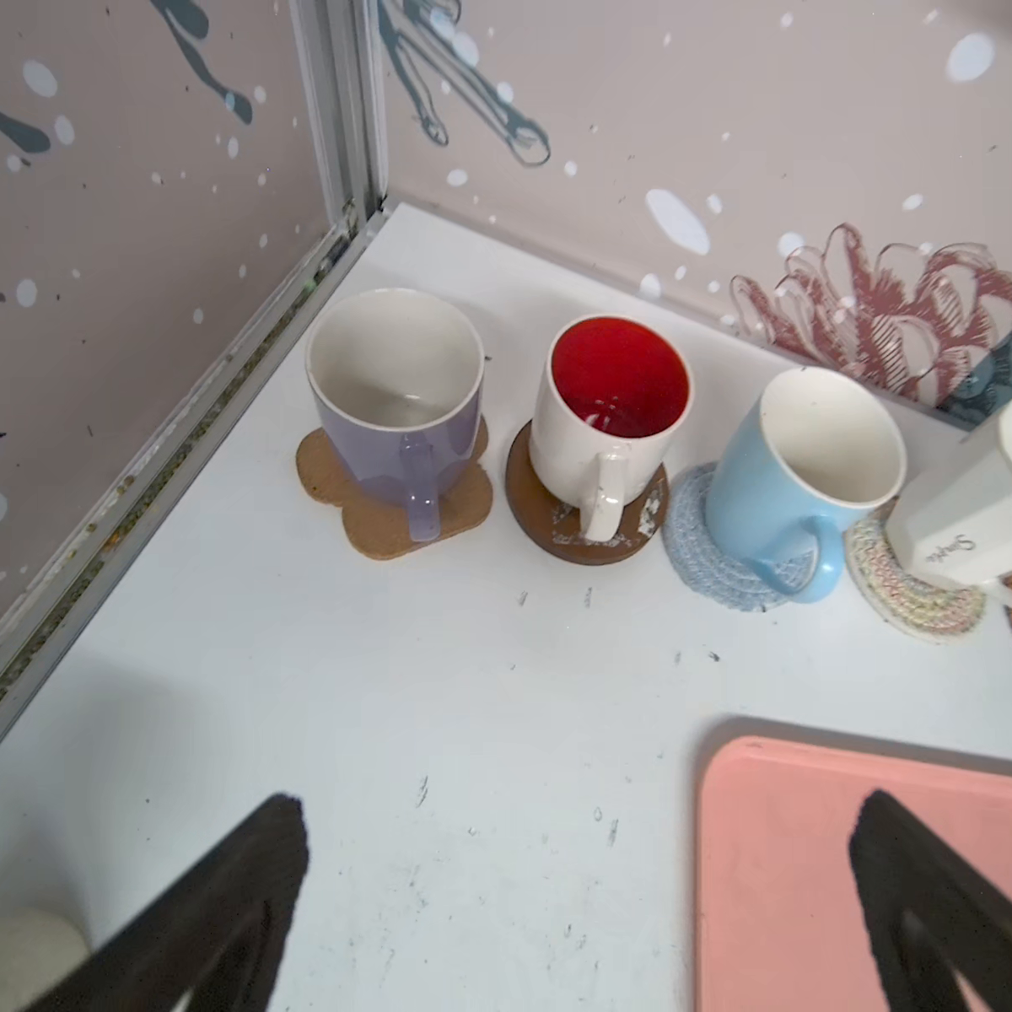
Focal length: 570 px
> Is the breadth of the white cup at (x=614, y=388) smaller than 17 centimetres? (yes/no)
yes
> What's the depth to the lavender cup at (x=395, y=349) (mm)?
about 333 millimetres
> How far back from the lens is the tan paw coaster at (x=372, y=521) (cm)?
about 33.6 centimetres
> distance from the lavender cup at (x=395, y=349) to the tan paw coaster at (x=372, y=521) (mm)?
about 95 millimetres
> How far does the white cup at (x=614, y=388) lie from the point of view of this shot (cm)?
about 35.6 centimetres
